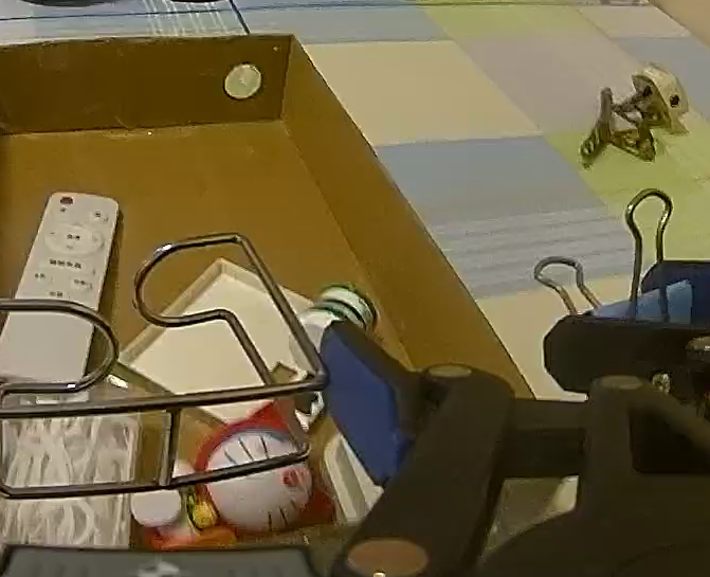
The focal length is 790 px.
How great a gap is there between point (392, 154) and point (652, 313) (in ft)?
1.093

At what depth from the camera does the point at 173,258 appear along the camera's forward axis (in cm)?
40.1

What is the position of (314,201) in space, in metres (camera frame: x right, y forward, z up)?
(-0.023, 0.457, 0.050)

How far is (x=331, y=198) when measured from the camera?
0.448 metres

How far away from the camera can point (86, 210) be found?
39.9 centimetres

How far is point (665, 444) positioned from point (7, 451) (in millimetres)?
242

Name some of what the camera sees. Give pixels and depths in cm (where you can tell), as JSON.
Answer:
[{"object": "Doraemon toy", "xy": [259, 486], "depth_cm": 26.9}, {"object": "bent wire holder", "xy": [152, 404]}, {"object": "white remote", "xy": [69, 280]}, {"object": "open cardboard box", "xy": [116, 105], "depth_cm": 46.5}, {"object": "white flat box", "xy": [197, 357], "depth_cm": 35.5}, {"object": "small bottle", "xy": [349, 311]}]

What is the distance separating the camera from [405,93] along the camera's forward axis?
564 mm

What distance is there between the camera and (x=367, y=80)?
57.1cm

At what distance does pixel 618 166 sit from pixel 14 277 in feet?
1.309

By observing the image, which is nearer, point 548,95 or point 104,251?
point 104,251

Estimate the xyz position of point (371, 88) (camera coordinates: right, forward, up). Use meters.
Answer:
(0.014, 0.565, 0.144)

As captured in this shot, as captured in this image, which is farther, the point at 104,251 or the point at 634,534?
the point at 104,251

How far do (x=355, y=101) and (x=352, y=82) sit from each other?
0.028m

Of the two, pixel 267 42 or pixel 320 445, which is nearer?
pixel 320 445

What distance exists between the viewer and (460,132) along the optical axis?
535mm

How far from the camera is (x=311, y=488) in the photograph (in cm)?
28.5

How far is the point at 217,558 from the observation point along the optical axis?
0.065 m
